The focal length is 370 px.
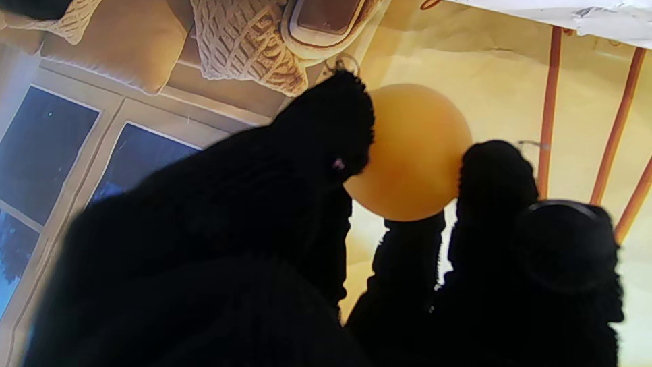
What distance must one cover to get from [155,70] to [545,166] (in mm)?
594

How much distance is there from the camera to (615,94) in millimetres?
398

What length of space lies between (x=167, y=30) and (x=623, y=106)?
0.671 metres

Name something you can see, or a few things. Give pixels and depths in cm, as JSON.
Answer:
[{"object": "ball", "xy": [408, 152], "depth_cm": 11.1}]

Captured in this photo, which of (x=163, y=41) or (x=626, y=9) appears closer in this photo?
(x=626, y=9)

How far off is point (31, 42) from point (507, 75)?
86.1 cm

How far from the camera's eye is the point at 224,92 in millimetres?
568

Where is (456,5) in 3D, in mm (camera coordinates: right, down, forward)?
(177, -242, 478)

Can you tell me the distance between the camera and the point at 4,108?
736 mm

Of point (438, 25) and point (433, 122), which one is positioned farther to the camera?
point (438, 25)

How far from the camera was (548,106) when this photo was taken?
1.369 feet

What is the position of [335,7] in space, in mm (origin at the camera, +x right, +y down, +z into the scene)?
(15, -256, 527)

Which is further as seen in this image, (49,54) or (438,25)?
(49,54)

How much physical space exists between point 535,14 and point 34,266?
2.620ft

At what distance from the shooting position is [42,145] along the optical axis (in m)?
0.678

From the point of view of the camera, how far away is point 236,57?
56.9 centimetres

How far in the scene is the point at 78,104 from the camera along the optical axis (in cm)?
66.7

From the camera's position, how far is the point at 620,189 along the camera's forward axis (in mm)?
381
